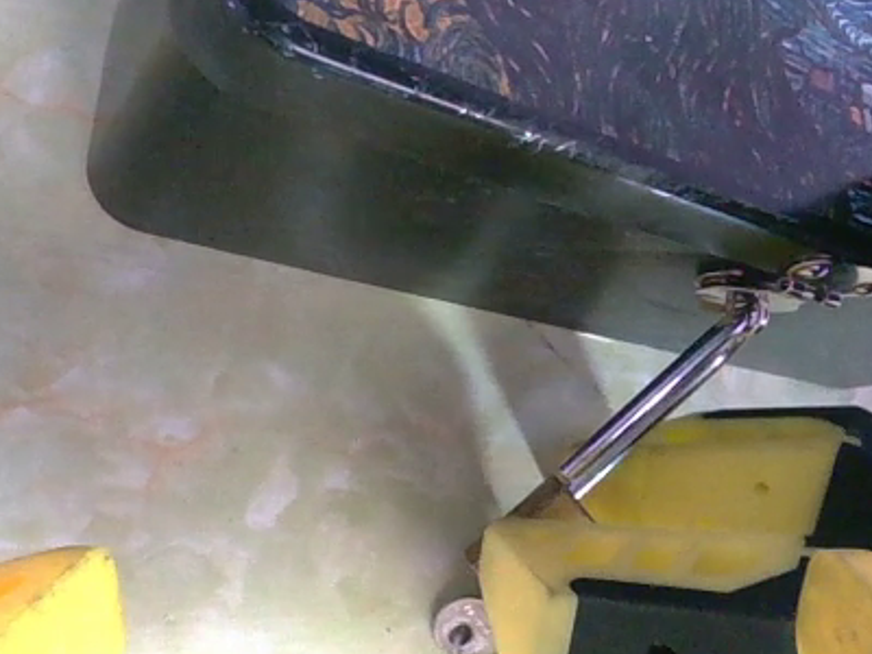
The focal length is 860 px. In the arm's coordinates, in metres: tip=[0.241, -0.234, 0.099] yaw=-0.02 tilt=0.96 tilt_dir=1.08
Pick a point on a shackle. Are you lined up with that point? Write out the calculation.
Shackle: pixel (668, 404)
Going straight down, the gripper lands at: (217, 538)
Error right in the picture ≈ 0.083 m
Error up in the picture ≈ 0.030 m
Picture right, in the arm's axes = (cos(yaw), sin(yaw)) = (cos(-0.02), sin(-0.02)) = (1.000, -0.020)
Picture up, in the arm's axes = (-sin(yaw), cos(yaw)) = (0.020, 1.000)
Move = error right × picture right + error up × picture up = 0.083 × (1.000, -0.020) + 0.030 × (0.020, 1.000) = (0.084, 0.028) m
Goal = tip + move = (0.241, -0.234) + (0.084, 0.028) = (0.325, -0.206) m
Distance to move = √(0.084² + 0.028²) = 0.089 m
Lined up (within 0.02 m)? 0.089 ≥ 0.02, so no
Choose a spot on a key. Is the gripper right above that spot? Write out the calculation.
Key: pixel (463, 633)
Going straight down, the gripper lands at: (217, 538)
Error right in the picture ≈ 0.055 m
Error up in the picture ≈ -0.019 m
Picture right, in the arm's axes = (cos(yaw), sin(yaw)) = (cos(-0.02), sin(-0.02)) = (1.000, -0.020)
Picture up, in the arm's axes = (-sin(yaw), cos(yaw)) = (0.020, 1.000)
Move = error right × picture right + error up × picture up = 0.055 × (1.000, -0.020) + (-0.019) × (0.020, 1.000) = (0.055, -0.020) m
Goal = tip + move = (0.241, -0.234) + (0.055, -0.020) = (0.296, -0.254) m
Distance to move = √(0.055² + (-0.020)²) = 0.059 m
Lined up (within 0.02 m)? 0.059 ≥ 0.02, so no
